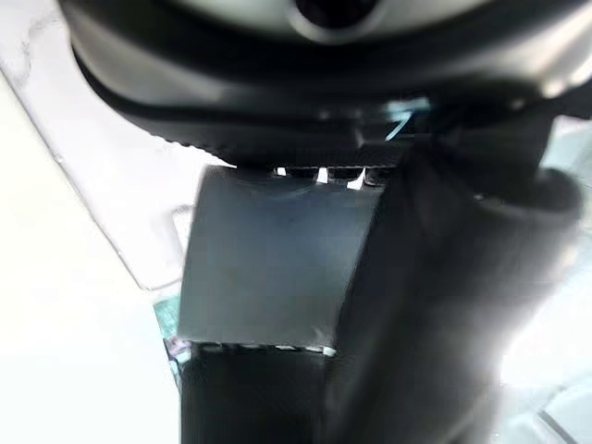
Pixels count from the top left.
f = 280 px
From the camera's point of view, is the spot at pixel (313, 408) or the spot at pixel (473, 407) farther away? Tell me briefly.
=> The spot at pixel (313, 408), I'd say.
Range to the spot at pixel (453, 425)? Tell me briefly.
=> Looks like 58 millimetres.
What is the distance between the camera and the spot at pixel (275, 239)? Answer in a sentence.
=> Its depth is about 76 millimetres.
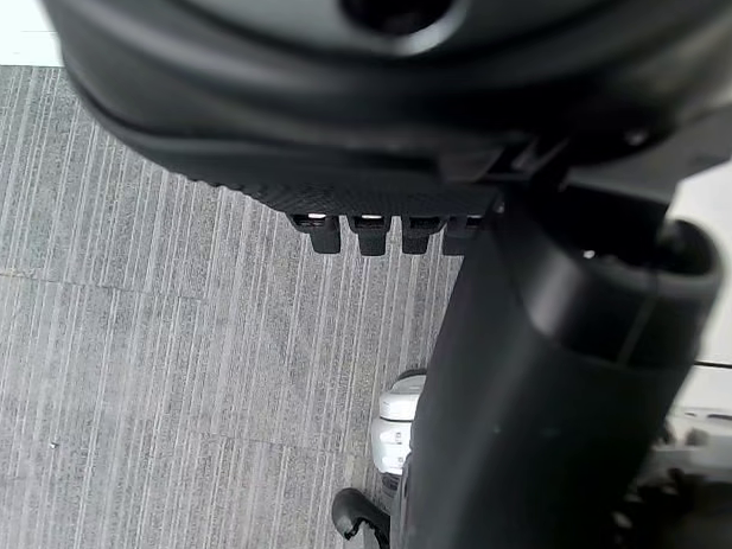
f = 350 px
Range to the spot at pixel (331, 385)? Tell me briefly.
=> Looks like 602 millimetres.
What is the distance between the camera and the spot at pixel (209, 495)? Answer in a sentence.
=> Its depth is about 600 millimetres.
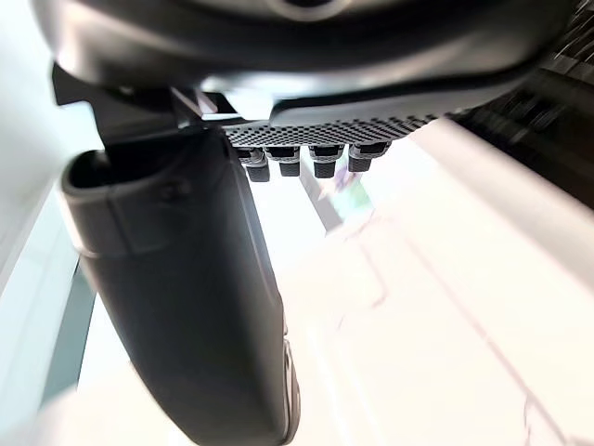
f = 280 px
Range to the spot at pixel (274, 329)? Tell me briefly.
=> Looks like 74 millimetres.
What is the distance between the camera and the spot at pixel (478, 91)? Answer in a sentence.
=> Its depth is about 50 millimetres.
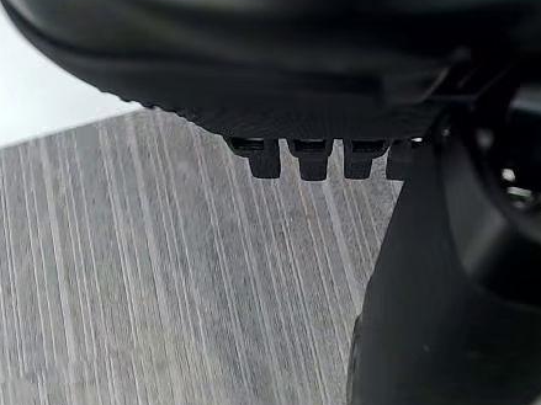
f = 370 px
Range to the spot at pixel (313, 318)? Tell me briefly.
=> Looks like 569 millimetres.
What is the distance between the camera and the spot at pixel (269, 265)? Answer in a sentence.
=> Its depth is about 603 millimetres.
